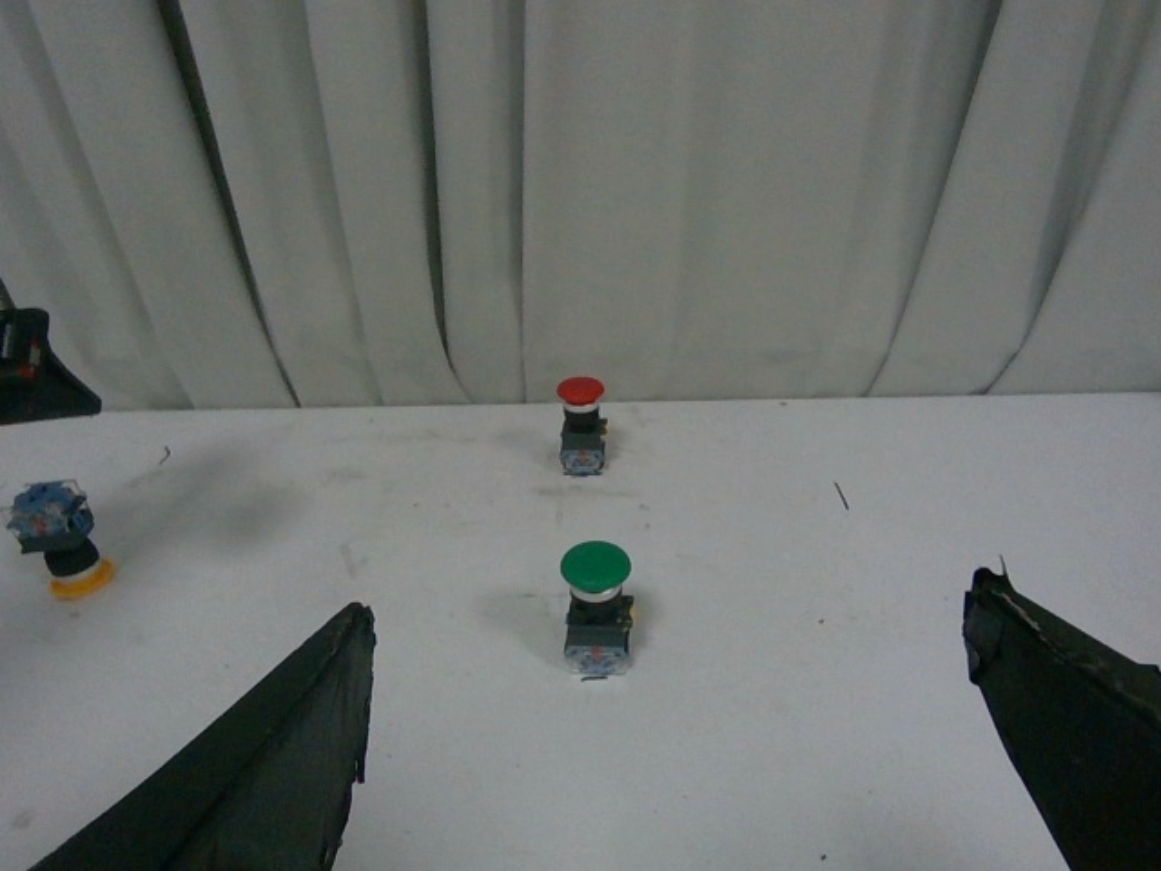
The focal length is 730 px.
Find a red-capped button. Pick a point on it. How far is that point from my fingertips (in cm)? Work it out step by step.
Where the fingertips would meet: pixel (638, 606), depth: about 10.0 cm
Red-capped button: pixel (577, 391), depth: about 56.8 cm
Ahead = object depth - fingertip depth = 56.8 - 10.0 = 46.8 cm
Right of the fingertips: about -1.1 cm
Down from the fingertips: about -6.4 cm
Straight-line distance = sqrt(ahead^2 + right^2 + down^2) = sqrt(46.8^2 + (-1.1)^2 + (-6.4)^2) = 47.2 cm
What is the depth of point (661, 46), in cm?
51.4
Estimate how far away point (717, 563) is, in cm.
50.0
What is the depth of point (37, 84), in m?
0.548
